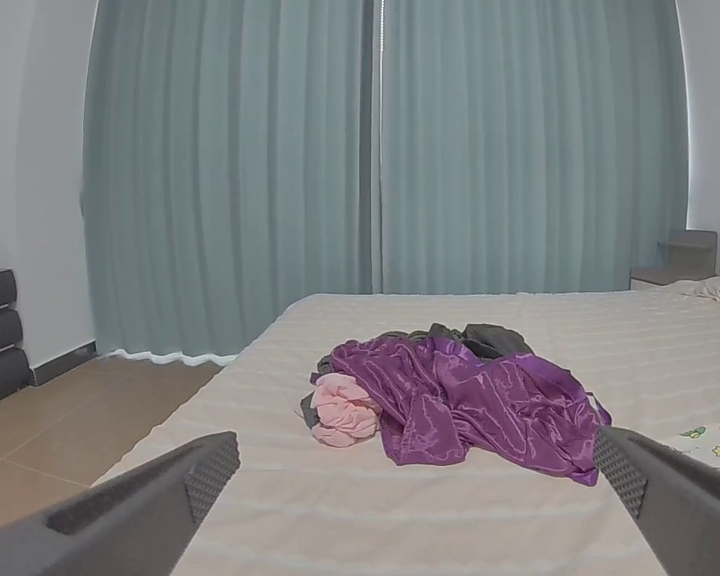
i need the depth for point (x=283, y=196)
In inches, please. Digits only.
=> 69.3
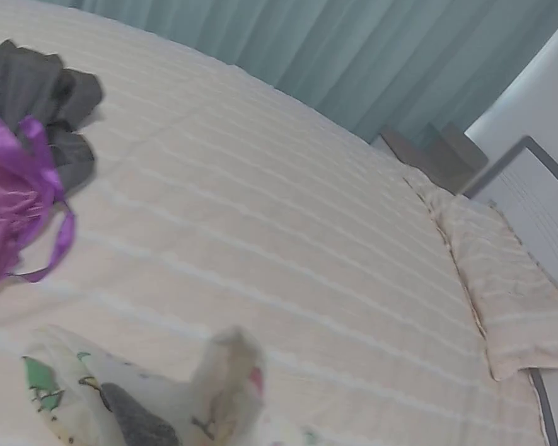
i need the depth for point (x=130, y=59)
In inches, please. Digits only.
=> 29.8
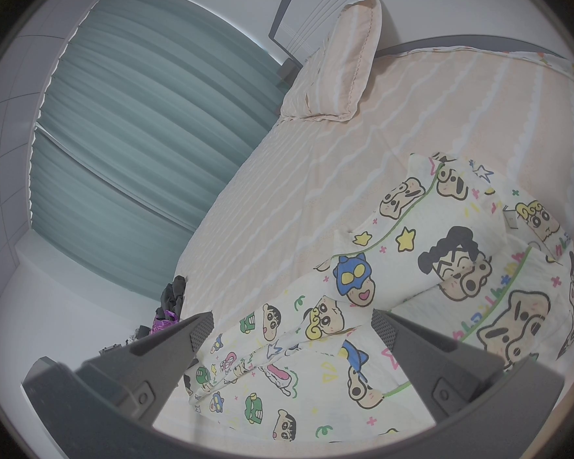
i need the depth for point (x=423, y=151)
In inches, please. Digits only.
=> 6.6
